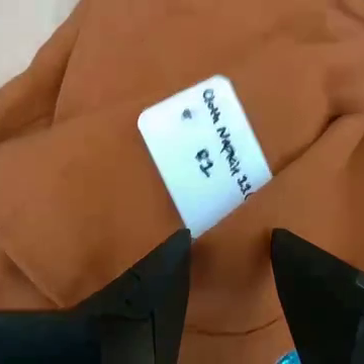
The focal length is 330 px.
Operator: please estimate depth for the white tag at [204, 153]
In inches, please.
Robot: 4.6 inches.
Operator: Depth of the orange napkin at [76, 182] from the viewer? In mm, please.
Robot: 119 millimetres.
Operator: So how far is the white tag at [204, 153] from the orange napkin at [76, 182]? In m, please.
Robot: 0.047 metres.
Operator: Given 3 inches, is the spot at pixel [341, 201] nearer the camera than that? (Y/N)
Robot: N.
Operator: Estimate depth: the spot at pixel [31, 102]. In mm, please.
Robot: 130 millimetres.
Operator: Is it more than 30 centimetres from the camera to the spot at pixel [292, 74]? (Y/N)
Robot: N.
